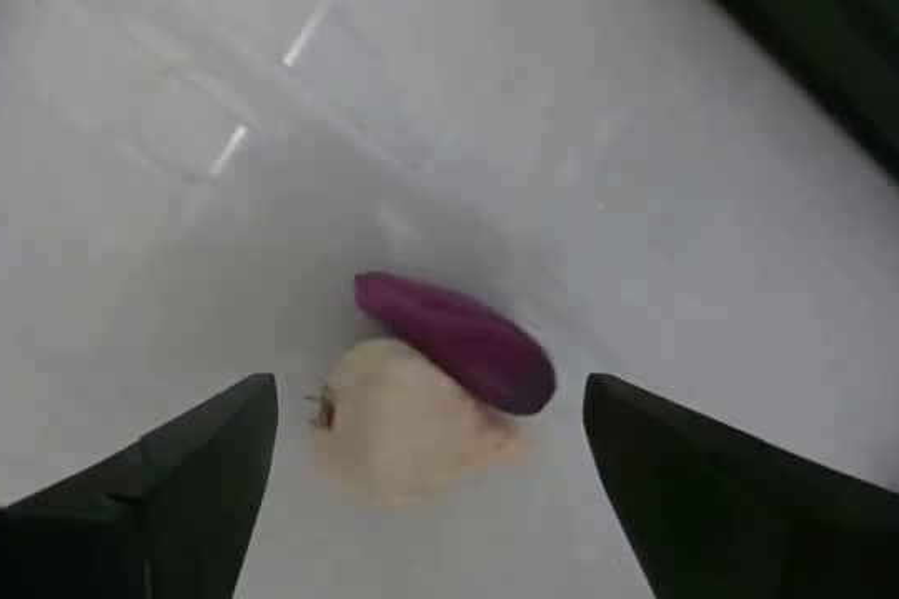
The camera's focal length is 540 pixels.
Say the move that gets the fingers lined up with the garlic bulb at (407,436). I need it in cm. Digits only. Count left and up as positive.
+0.5, -1.9
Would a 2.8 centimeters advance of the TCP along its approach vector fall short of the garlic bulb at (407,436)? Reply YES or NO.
NO
